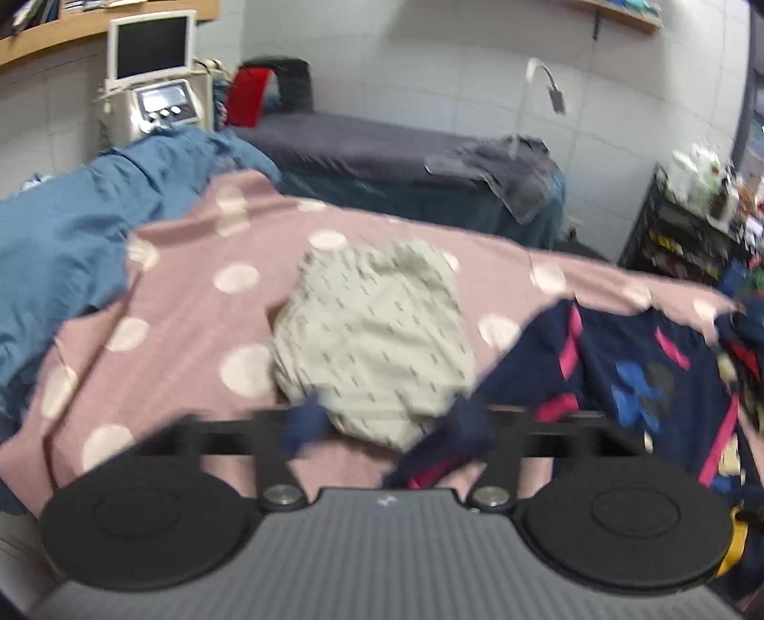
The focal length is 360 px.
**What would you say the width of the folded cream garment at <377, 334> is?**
Something like 21.4 centimetres.

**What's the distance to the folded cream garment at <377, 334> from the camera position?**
37.0 centimetres or so.

